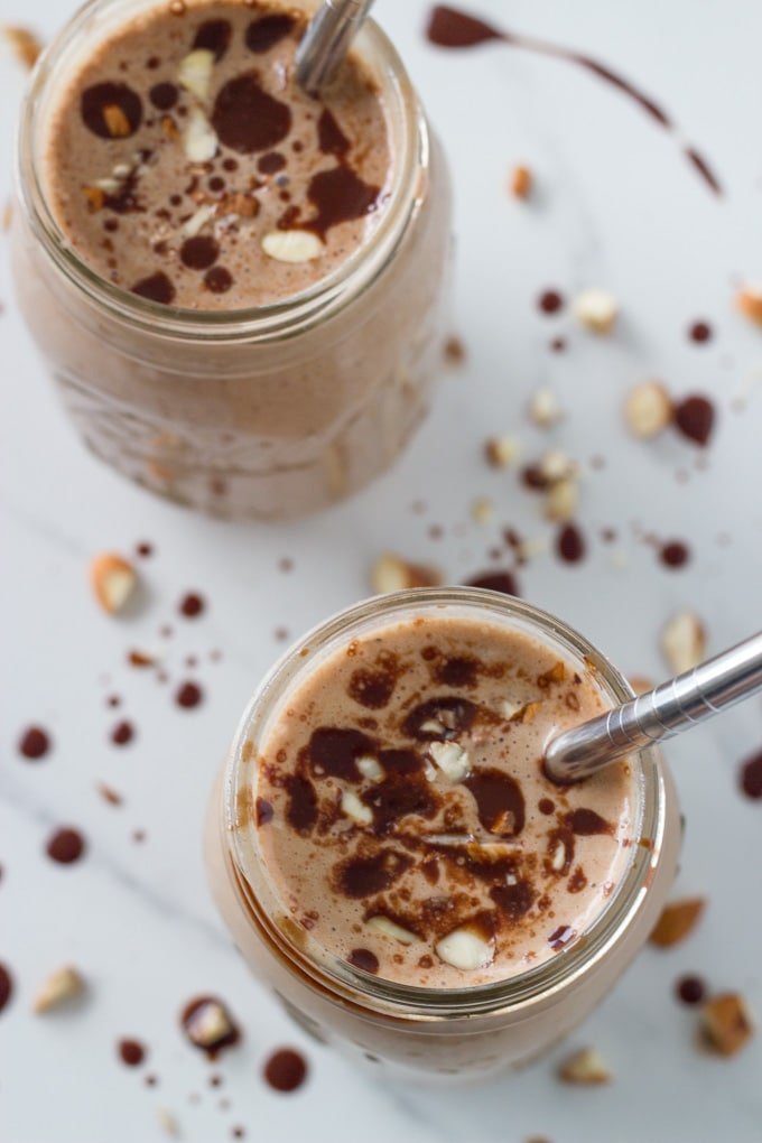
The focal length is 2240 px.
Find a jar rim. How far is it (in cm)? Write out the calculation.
Position in the image: (425, 995)
Opposite edges: (326, 622), (545, 995)
Size in pixels = √((545 - 326)² + (995 - 622)²) = 433 px
Physical size ≈ 7.4 cm
Depth = focal length · physical size / size in pixels = 2240 · 7.4 / 433 = 38.3 cm
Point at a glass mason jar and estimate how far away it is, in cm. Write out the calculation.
Position in the image: (416, 1010)
Opposite edges: (316, 629), (516, 1065)
Size in pixels = √((516 - 316)² + (1065 - 629)²) = 480 px
Physical size ≈ 8.3 cm
Depth = focal length · physical size / size in pixels = 2240 · 8.3 / 480 = 38.7 cm
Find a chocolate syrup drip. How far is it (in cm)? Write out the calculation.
Position in the image: (249, 115)
Opposite edges: (222, 89), (277, 146)
Size in pixels = √((277 - 222)² + (146 - 89)²) = 79 px
Physical size ≈ 1.4 cm
Depth = focal length · physical size / size in pixels = 2240 · 1.4 / 79 = 39.7 cm
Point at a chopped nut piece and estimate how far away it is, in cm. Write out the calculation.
Position in the image: (401, 575)
Opposite edges: (371, 574), (442, 577)
Size in pixels = √((442 - 371)² + (577 - 574)²) = 71 px
Physical size ≈ 1.5 cm
Depth = focal length · physical size / size in pixels = 2240 · 1.5 / 71 = 47.3 cm
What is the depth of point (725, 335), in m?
0.488
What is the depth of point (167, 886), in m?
0.466
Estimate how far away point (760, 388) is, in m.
0.486
